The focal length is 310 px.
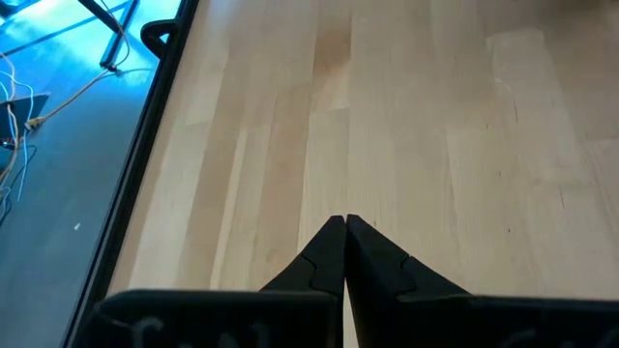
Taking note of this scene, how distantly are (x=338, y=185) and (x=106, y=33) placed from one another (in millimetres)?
3155

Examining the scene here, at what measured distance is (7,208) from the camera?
206.9 centimetres

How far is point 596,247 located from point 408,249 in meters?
0.126

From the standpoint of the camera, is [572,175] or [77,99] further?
[77,99]

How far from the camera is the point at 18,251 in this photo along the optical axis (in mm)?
1829

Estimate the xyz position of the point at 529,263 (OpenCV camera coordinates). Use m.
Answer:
(0.158, 0.063, 0.225)

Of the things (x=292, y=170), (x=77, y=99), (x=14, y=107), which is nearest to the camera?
(x=292, y=170)

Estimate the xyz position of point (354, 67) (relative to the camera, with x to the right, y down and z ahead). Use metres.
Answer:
(0.050, -0.129, 0.366)

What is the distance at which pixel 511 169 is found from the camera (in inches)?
10.12

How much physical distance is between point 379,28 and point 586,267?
1.023ft

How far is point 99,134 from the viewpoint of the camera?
2.037 metres

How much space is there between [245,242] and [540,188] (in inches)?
10.44

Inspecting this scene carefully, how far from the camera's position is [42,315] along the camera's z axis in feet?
5.079

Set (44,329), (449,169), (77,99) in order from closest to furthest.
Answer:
(449,169)
(44,329)
(77,99)

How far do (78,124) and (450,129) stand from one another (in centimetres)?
262.2

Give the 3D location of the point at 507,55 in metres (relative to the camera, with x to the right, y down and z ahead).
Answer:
(0.190, -0.118, 0.301)

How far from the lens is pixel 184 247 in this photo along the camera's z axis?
0.346 metres

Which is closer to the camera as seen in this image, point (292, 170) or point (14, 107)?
point (292, 170)

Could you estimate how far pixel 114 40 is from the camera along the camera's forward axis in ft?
7.957

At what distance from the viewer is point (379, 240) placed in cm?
8.5

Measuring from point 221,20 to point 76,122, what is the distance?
2.291 metres

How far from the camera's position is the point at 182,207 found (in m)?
0.372

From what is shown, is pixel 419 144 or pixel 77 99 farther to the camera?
pixel 77 99
